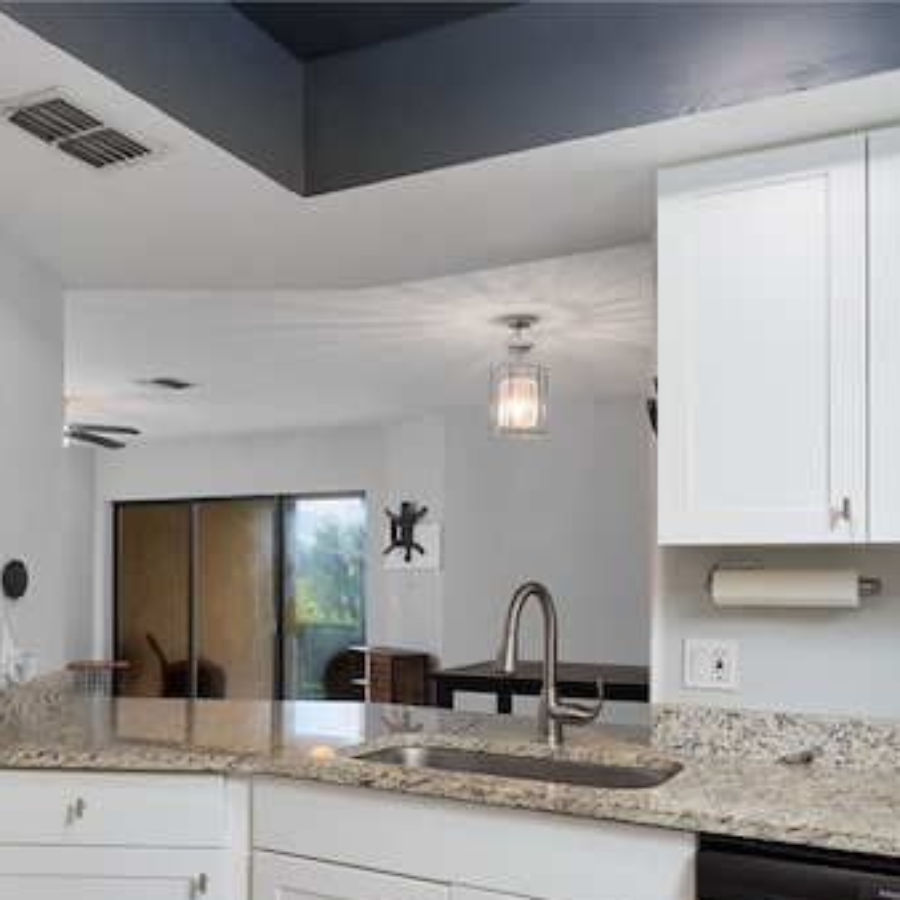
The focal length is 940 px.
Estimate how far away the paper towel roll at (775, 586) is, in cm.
193.8
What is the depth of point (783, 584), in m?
2.035
